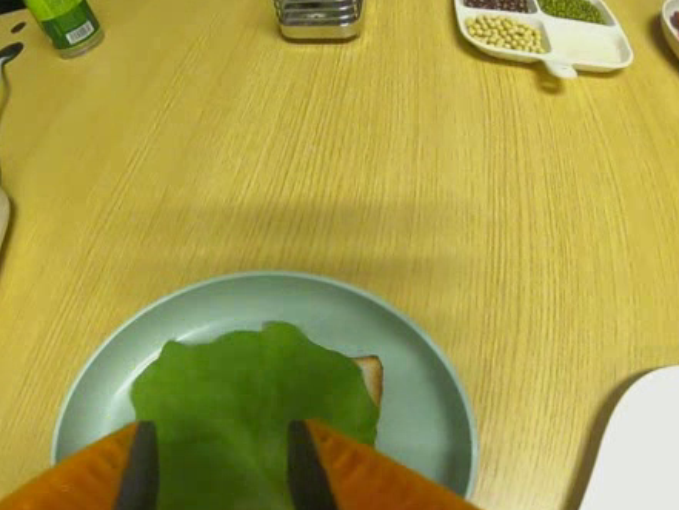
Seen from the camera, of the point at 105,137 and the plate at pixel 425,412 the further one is the point at 105,137.
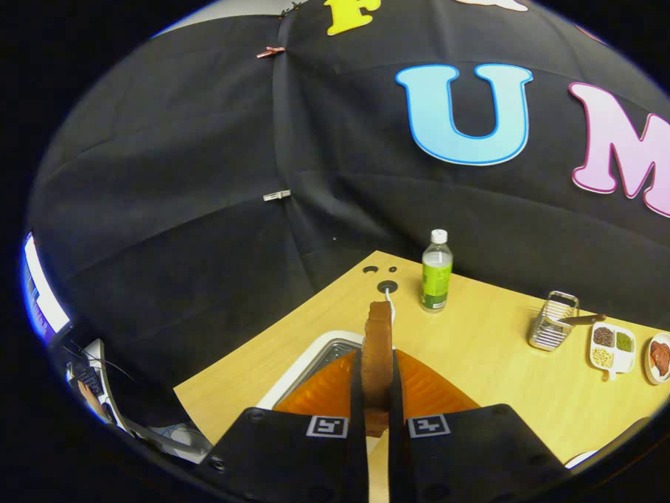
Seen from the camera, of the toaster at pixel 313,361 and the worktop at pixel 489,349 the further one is the worktop.
